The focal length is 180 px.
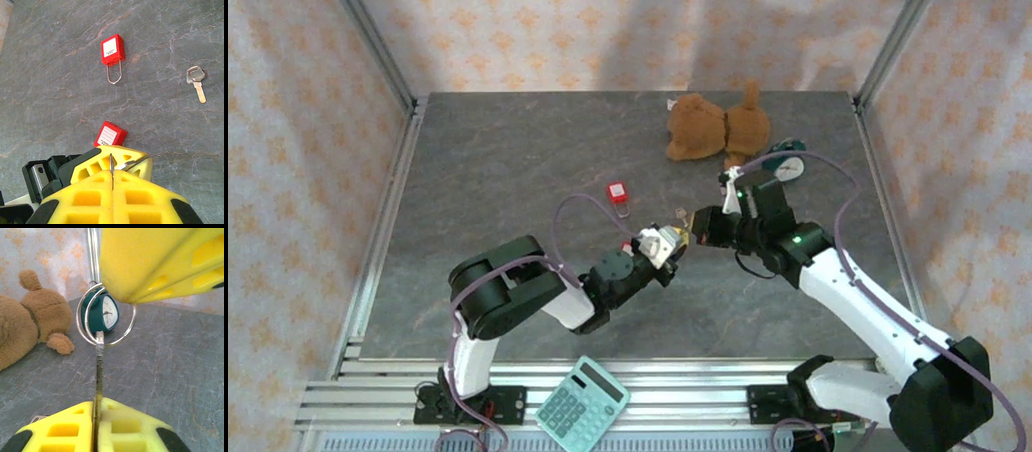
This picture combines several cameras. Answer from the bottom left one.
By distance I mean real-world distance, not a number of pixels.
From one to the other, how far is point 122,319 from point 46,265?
310mm

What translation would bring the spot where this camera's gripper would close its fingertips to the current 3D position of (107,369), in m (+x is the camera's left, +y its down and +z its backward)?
(0.001, 0.013, -0.212)

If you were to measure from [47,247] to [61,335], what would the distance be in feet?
1.182

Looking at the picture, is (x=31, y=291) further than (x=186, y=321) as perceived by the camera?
No

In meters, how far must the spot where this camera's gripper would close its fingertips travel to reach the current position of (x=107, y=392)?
0.169

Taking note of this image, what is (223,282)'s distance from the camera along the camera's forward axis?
6.5 centimetres

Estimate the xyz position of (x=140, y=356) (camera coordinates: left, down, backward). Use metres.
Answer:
(-0.050, 0.030, -0.332)

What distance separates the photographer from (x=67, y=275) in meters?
0.642

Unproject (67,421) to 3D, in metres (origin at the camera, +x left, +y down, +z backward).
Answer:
(0.017, 0.032, -0.070)

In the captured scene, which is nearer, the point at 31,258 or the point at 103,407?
the point at 103,407

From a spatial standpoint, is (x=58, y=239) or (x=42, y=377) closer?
(x=42, y=377)

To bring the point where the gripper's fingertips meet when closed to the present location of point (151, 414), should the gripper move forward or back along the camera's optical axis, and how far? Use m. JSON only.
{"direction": "forward", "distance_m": 0.130}

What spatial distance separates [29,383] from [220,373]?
291 mm

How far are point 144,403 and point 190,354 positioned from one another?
144 millimetres

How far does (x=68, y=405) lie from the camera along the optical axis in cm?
23.9

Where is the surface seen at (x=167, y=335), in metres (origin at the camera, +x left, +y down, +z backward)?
(-0.115, -0.009, -0.395)

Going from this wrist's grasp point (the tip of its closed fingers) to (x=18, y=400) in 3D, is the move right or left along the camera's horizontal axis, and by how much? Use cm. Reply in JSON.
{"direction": "left", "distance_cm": 12.5}

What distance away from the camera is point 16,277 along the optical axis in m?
0.503

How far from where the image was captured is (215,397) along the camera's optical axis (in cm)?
24.5

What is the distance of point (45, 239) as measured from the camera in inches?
21.33

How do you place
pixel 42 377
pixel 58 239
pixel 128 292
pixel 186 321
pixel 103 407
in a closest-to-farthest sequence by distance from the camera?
pixel 128 292
pixel 103 407
pixel 42 377
pixel 186 321
pixel 58 239

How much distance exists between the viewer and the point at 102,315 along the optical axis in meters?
0.373

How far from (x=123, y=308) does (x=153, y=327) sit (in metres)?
0.151

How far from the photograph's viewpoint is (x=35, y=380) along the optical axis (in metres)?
0.286

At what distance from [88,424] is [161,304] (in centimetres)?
56.3

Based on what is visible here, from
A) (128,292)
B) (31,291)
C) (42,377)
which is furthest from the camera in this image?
(31,291)

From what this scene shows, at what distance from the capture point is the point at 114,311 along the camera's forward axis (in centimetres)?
43.0
